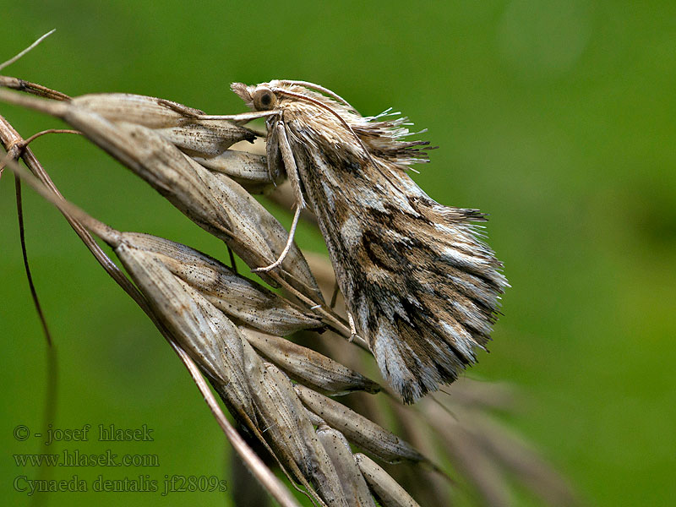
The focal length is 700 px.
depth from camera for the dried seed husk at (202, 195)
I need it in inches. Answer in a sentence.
The distance between the lens and the dried seed husk at (202, 195) is 1.1 in.
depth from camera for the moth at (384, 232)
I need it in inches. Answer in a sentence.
The distance between the lens and the moth at (384, 232) is 1.1 in.
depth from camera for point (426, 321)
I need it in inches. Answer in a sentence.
The distance between the lens and point (426, 321) is 1.1 in.
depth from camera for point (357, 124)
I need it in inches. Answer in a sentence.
The distance between the lens and point (357, 124) is 1.1 in.
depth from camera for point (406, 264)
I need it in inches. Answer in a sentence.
The distance between the lens and point (406, 264) is 1.1 in.
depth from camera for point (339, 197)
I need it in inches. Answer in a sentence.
The distance between the lens and point (339, 197) is 1.1 in.
